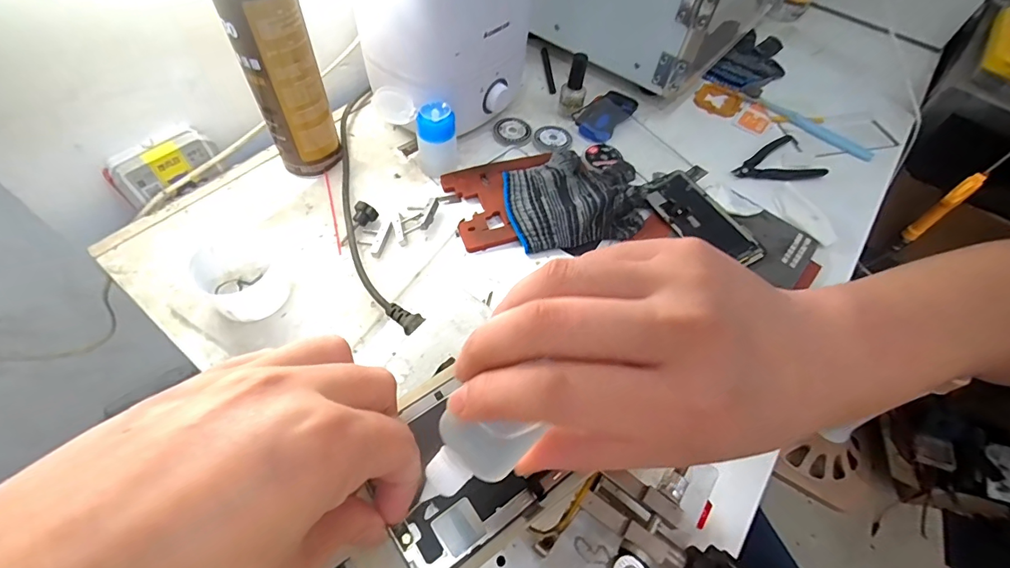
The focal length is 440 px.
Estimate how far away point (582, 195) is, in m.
0.475
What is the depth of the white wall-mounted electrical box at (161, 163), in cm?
45.1
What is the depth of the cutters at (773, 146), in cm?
55.0
